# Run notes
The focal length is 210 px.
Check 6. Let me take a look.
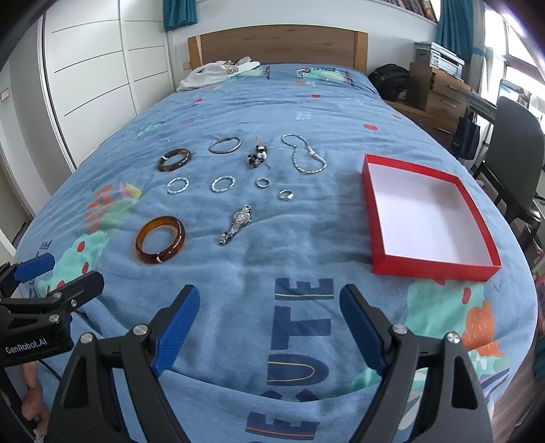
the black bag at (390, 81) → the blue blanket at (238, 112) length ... 55.8 inches
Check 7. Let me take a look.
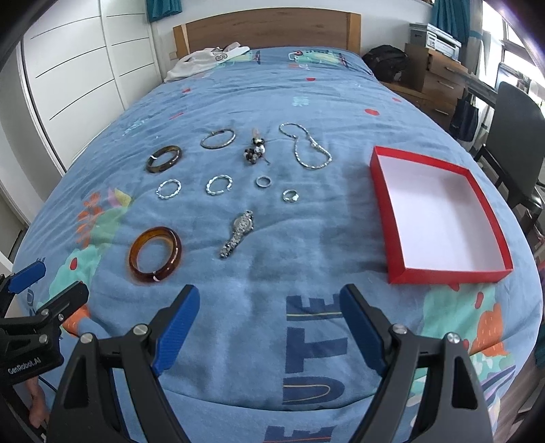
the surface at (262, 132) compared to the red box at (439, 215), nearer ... The red box at (439, 215)
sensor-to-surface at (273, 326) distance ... 7.0 inches
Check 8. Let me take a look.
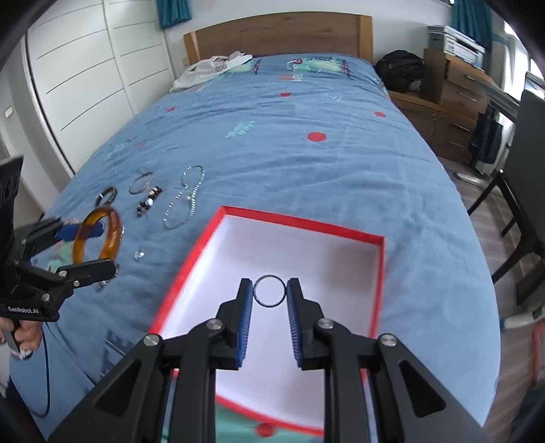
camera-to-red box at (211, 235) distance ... 10.5 inches
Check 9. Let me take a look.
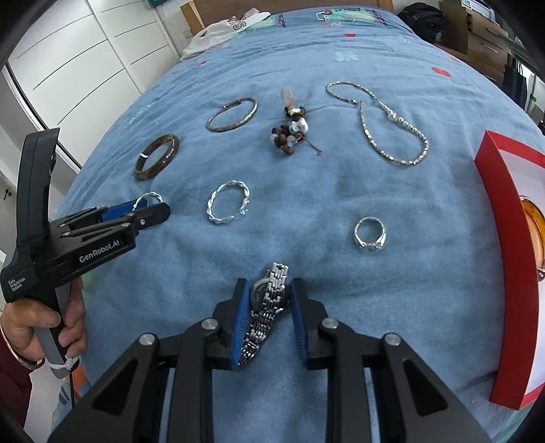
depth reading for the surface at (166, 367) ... 2.4 inches
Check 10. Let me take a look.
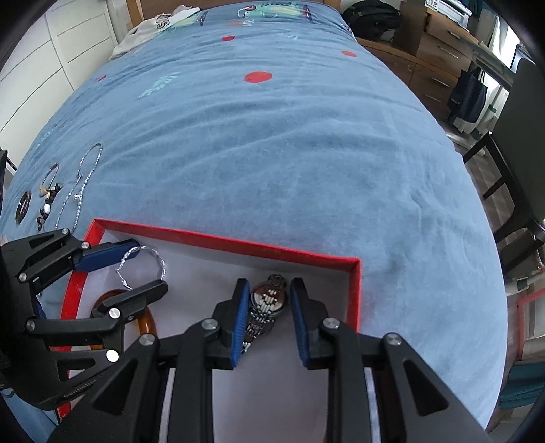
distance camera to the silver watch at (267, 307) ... 4.6 inches
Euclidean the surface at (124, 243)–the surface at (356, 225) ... 7.0 inches
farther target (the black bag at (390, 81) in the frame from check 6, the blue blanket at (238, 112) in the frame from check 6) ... The black bag
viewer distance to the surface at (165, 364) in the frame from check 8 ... 2.4 inches
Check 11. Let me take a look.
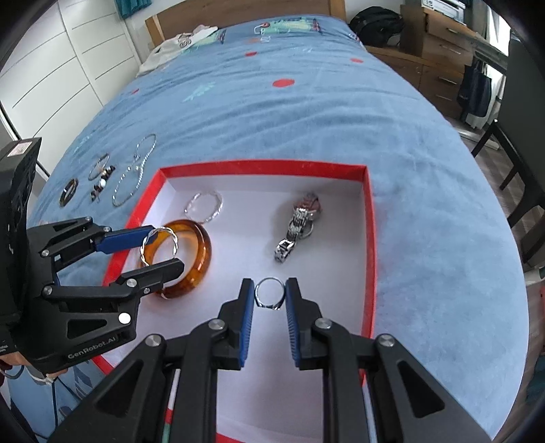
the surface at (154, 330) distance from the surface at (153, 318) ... 0.4 inches
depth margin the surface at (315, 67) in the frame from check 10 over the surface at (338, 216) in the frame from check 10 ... 5.4 inches
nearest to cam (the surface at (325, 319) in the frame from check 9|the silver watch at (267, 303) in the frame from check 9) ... The surface at (325, 319) in the frame from check 9
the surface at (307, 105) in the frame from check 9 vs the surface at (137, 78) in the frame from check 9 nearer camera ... The surface at (307, 105) in the frame from check 9
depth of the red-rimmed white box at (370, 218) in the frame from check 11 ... 4.9 inches
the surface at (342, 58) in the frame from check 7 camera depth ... 38.0 inches
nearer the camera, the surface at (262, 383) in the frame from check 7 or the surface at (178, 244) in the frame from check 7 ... The surface at (262, 383) in the frame from check 7
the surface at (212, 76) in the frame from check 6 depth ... 45.5 inches
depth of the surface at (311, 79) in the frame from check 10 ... 10.0 inches
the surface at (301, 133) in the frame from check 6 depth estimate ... 17.6 inches
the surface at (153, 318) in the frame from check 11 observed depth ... 6.0 inches
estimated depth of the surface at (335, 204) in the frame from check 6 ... 10.8 inches
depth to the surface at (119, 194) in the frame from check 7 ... 12.2 inches
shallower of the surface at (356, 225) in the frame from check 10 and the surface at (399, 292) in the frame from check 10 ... The surface at (399, 292) in the frame from check 10
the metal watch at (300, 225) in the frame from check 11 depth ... 6.4 inches
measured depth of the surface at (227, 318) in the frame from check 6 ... 7.5 inches
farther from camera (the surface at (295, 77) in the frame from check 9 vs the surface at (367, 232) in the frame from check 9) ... The surface at (295, 77) in the frame from check 9
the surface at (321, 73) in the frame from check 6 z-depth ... 42.8 inches
